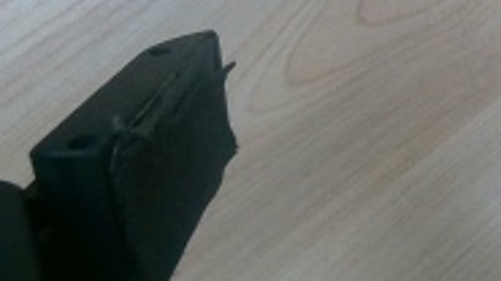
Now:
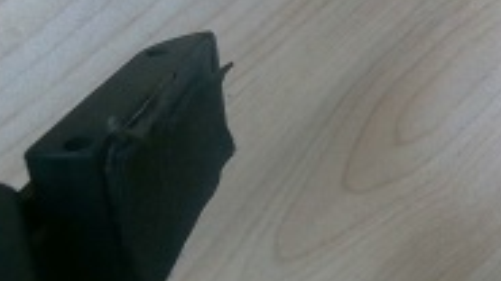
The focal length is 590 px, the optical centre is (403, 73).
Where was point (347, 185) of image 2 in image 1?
[362, 17]
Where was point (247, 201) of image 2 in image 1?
[264, 23]
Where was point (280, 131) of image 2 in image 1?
out of view
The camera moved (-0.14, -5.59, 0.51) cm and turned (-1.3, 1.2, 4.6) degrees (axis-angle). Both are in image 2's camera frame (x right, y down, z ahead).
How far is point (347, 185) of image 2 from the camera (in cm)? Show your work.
Match in image 1: (362, 17)
Lens distortion: small
Without the rotation = (362, 17) rotated by (1.3, -1.2, -4.6) degrees = (345, 7)
Disparity in y = 7 − 185 = -178 px
Pixels from centre = 7 − 73 = -66 px
Depth = (focal length × move down − pixels from centre × move ahead) ÷ disparity = (590 × (-5.59) − (-66) × 0.51) ÷ (-178) = (-3298.1 − (-33.66)) ÷ (-178) = -3264.44 ÷ (-178) = 18.3 cm
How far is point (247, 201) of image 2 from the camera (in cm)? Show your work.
Match in image 1: (264, 23)
Lens distortion: small
Without the rotation = (264, 23) rotated by (1.3, -1.2, -4.6) degrees = (246, 21)
Disparity in y = 21 − 201 = -180 px
Pixels from centre = 21 − 73 = -52 px
Depth = (focal length × move down − pixels from centre × move ahead) ÷ disparity = (590 × (-5.59) − (-52) × 0.51) ÷ (-180) = (-3298.1 − (-26.52)) ÷ (-180) = -3271.58 ÷ (-180) = 18.2 cm
